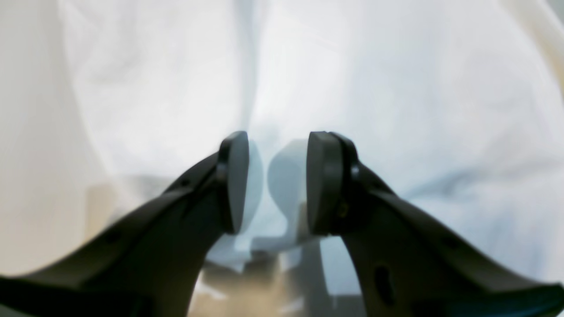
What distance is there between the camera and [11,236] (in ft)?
0.386
